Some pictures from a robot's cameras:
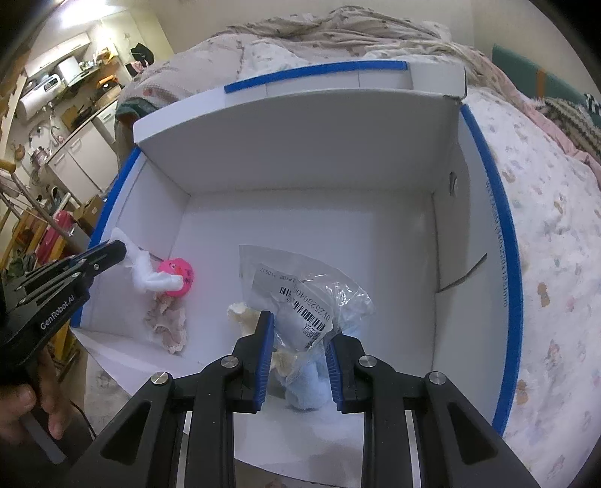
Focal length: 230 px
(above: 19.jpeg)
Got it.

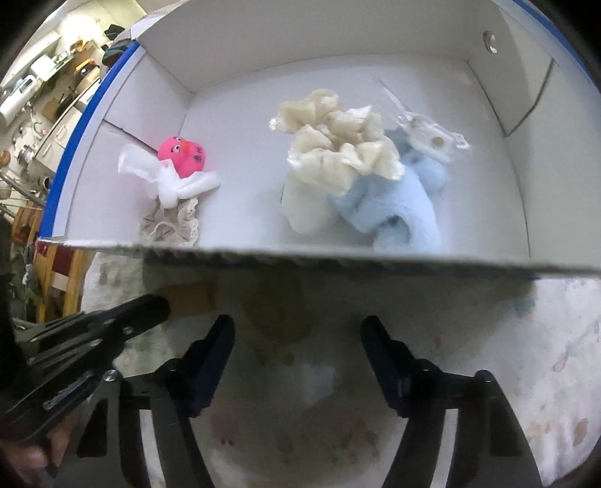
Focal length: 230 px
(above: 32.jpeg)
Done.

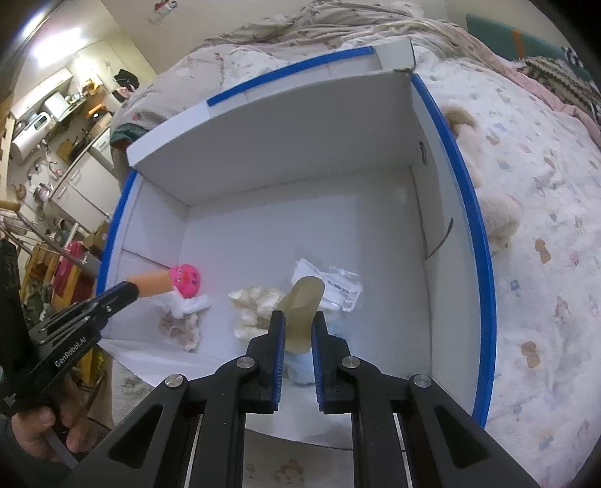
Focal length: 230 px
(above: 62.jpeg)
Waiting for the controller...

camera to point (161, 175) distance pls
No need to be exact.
25cm

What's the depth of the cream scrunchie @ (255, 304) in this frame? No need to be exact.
17cm

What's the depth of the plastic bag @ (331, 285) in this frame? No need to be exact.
18cm

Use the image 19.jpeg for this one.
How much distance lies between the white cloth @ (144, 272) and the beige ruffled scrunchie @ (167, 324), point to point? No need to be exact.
7cm

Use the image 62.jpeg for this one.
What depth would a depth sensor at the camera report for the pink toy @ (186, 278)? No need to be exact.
26cm

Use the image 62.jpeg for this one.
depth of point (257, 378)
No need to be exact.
7cm

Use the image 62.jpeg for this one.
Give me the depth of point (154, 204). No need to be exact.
27cm

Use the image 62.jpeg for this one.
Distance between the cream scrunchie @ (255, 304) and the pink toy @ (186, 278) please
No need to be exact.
14cm

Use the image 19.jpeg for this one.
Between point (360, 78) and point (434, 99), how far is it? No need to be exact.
24cm

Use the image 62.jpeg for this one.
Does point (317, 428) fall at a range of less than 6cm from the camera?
no

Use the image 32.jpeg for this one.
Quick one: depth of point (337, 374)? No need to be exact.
12cm

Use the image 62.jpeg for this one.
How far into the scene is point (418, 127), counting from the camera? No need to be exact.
15cm

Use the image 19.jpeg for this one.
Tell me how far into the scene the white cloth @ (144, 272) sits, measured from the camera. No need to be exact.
19cm

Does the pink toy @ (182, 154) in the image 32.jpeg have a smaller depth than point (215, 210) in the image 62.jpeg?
yes

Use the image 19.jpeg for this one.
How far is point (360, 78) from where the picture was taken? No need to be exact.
28cm

